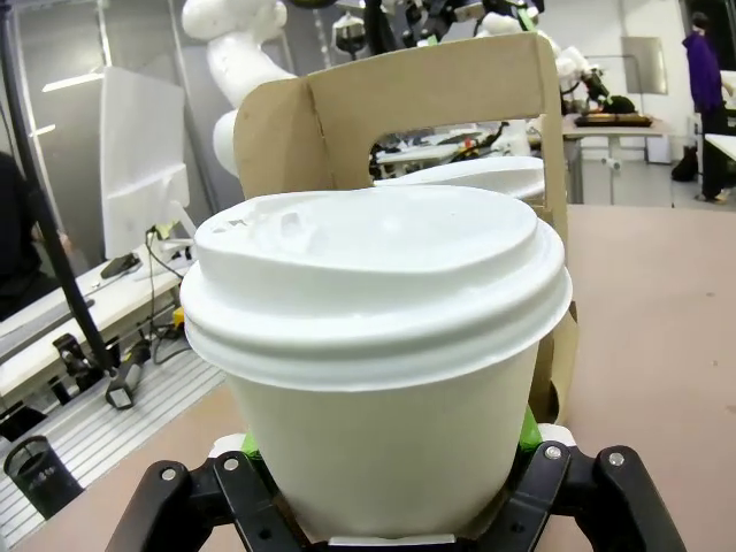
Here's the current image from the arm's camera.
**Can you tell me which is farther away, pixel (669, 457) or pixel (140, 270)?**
The more distant is pixel (140, 270).

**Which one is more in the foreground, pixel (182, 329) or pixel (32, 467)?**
Going with pixel (32, 467).

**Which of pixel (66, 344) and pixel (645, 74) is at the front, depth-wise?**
Pixel (66, 344), it seems.

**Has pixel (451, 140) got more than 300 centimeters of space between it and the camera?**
no

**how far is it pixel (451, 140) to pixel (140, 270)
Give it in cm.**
About 202.3 centimeters, straight-line.

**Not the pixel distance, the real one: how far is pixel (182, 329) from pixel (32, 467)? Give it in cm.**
About 50.1 centimeters, straight-line.

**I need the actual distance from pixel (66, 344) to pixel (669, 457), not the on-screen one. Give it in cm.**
Straight line: 89.4 centimeters.

